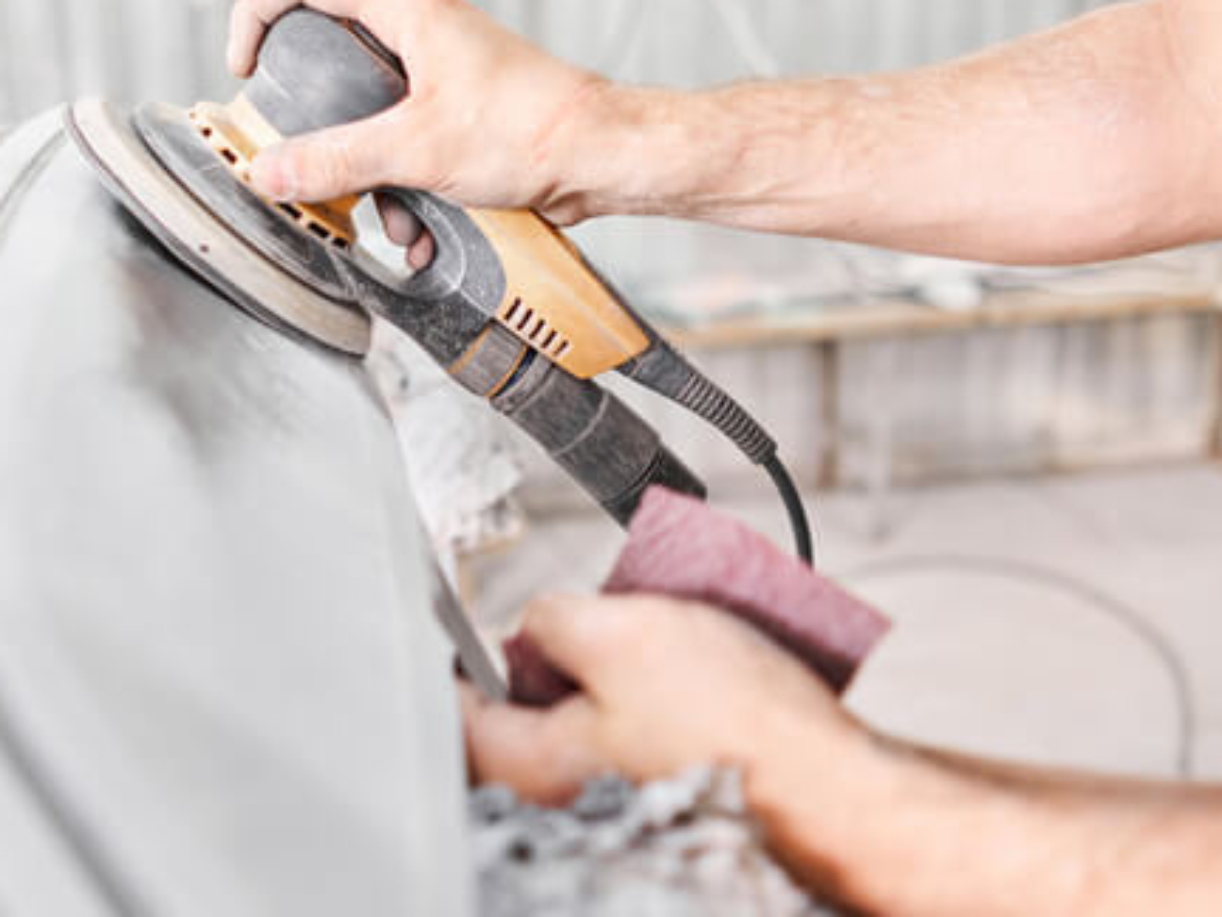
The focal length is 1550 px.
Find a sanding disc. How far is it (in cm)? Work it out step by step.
Location: (210, 233)
Edges: (69, 111), (363, 352)
Span in pixels = sqrt((363 - 69)**2 + (352 - 111)**2) = 380 px
Real span ~ 13.8 cm
Depth = focal length * real span / span in pixels = 1550 * 13.8 / 380 = 56.3 cm
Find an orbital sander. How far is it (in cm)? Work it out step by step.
Location: (448, 304)
Edges: (91, 100), (810, 536)
Span in pixels = sqrt((810 - 91)**2 + (536 - 100)**2) = 841 px
Real span ~ 34.3 cm
Depth = focal length * real span / span in pixels = 1550 * 34.3 / 841 = 63.2 cm
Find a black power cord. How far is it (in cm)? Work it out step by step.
Location: (722, 420)
Edges: (649, 346), (810, 561)
Span in pixels = sqrt((810 - 649)**2 + (561 - 346)**2) = 269 px
Real span ~ 12.1 cm
Depth = focal length * real span / span in pixels = 1550 * 12.1 / 269 = 69.7 cm
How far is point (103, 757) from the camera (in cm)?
33.1
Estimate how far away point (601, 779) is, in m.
0.39
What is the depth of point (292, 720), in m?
0.35
